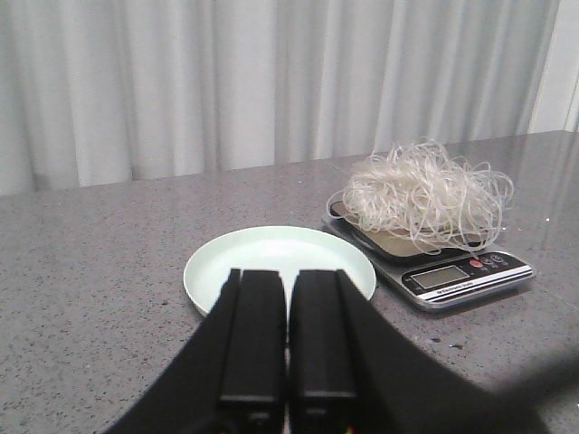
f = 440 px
Query: In this picture, how far from the camera is pixel (507, 105)? Give it in cm.
Result: Pixel (507, 105) sits about 102.6 cm away.
Query: Could you estimate how far pixel (534, 57) is from the camera? Give it in cm.
Result: I'd estimate 100.1 cm.
Query: What is the Euclidean distance between pixel (229, 22) and pixel (113, 209)? Give it in cm.
Result: Approximately 34.2 cm.
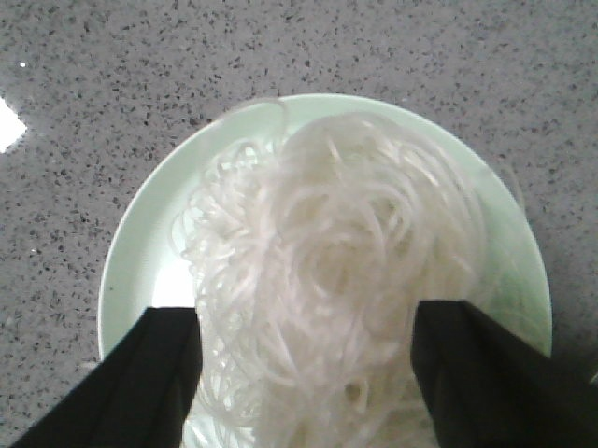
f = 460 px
Query: In this picture, how far from the camera is pixel (562, 375)? Give it in cm.
Result: Pixel (562, 375) sits about 7.7 cm away.
Query: Could you estimate how far pixel (574, 177) is from the camera? Give it in cm.
Result: I'd estimate 21.3 cm.
Query: What is the Euclidean distance between pixel (507, 341) and pixel (553, 139)? Give it in cm.
Result: Approximately 16.4 cm.
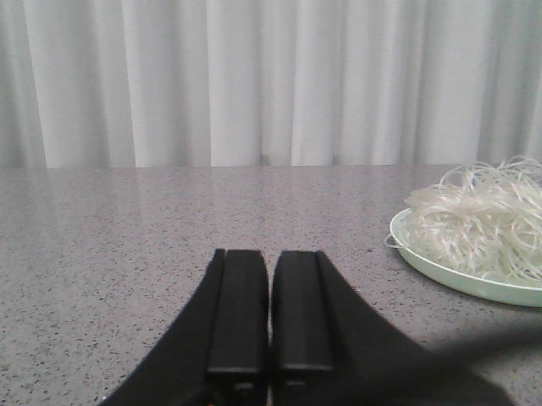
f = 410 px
Query: In this picture, how far from the camera is pixel (12, 326)? Give it in cm.
Result: Pixel (12, 326) sits about 28.9 cm away.
Query: Could you estimate how far pixel (44, 365) is from the camera? Give it in cm.
Result: I'd estimate 25.2 cm.
Query: What is the Euclidean distance between pixel (283, 358) and pixel (12, 326)? Give it in cm.
Result: Approximately 28.9 cm.
